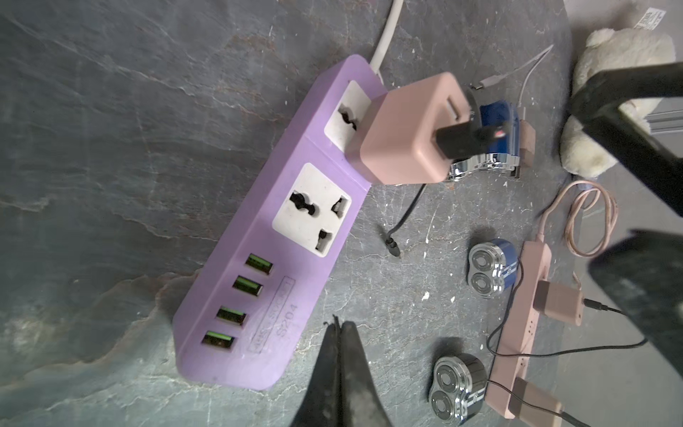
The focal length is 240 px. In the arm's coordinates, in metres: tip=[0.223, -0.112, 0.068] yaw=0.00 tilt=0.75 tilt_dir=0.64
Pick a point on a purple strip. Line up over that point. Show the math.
Purple strip: pixel (258, 296)
Spot straight below the gripper: (307, 311)
Gap right in the image ≈ -0.024 m
Gap up in the image ≈ 0.013 m
Image right, in the arm's axes = (cos(yaw), sin(yaw)) = (cos(0.00), sin(0.00)) = (1.000, 0.000)
Image up, in the arm's axes = (-sin(yaw), cos(yaw)) = (0.000, 1.000)
Move = gap right × image right + gap up × image up = -0.024 × (1.000, 0.000) + 0.013 × (0.000, 1.000) = (-0.024, 0.013) m
New position = tip + move = (0.223, -0.112) + (-0.024, 0.013) = (0.199, -0.099) m
Length of the move = √((-0.024)² + 0.013²) = 0.027 m
Already lined up (within 0.02 m)? 0.027 ≥ 0.02, so no
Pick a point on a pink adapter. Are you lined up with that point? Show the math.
Pink adapter: pixel (402, 136)
Spot straight below the gripper: (307, 311)
Gap right in the image ≈ 0.020 m
Gap up in the image ≈ 0.075 m
Image right, in the arm's axes = (cos(yaw), sin(yaw)) = (cos(0.00), sin(0.00)) = (1.000, 0.000)
Image up, in the arm's axes = (-sin(yaw), cos(yaw)) = (0.000, 1.000)
Move = gap right × image right + gap up × image up = 0.020 × (1.000, 0.000) + 0.075 × (0.000, 1.000) = (0.020, 0.075) m
New position = tip + move = (0.223, -0.112) + (0.020, 0.075) = (0.243, -0.037) m
Length of the move = √(0.020² + 0.075²) = 0.078 m
Lined up (within 0.02 m)? 0.078 ≥ 0.02, so no
